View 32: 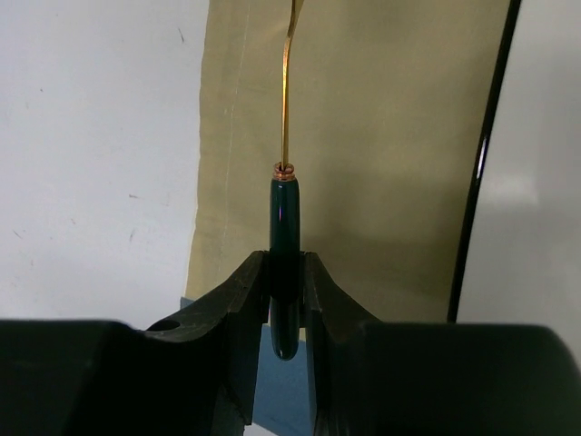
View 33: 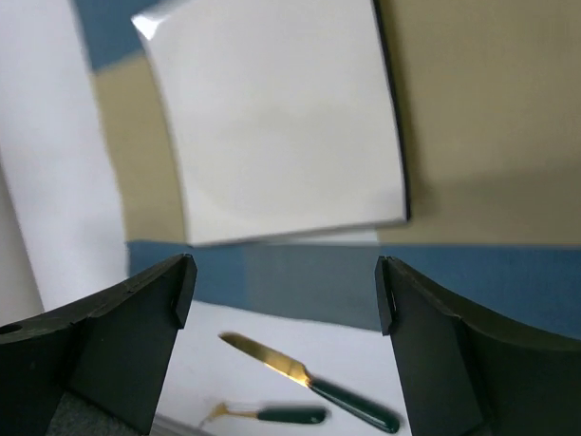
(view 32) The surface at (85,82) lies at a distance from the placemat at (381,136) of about 17.8 cm.
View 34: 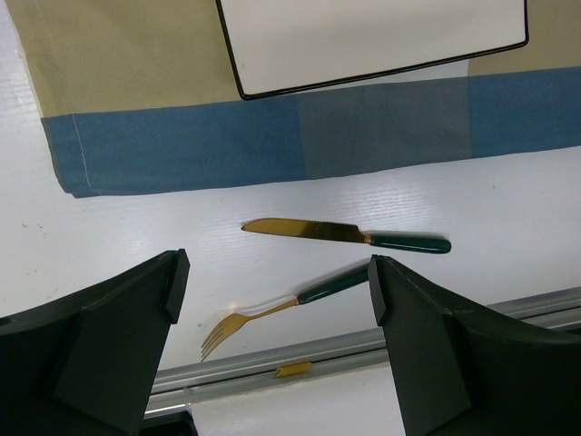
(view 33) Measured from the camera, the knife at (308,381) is 33.7 cm away.
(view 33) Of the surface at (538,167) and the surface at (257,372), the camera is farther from the surface at (257,372).
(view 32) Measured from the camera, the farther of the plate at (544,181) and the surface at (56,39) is the surface at (56,39).
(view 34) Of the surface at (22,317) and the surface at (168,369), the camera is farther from the surface at (168,369).
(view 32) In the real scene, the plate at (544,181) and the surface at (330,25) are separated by 10.4 cm, point to point.
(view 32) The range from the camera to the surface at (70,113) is 21.9 cm.
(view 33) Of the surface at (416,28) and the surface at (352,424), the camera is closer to the surface at (416,28).
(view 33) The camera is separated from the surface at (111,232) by 47.5 cm.
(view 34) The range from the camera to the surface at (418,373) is 10.0 cm.
